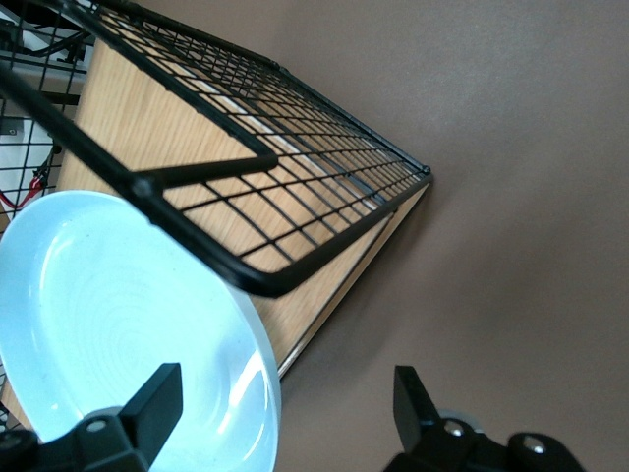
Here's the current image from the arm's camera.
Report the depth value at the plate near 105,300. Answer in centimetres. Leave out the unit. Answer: 20.1
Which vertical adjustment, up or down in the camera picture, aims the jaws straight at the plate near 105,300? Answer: up
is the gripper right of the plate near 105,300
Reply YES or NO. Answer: YES
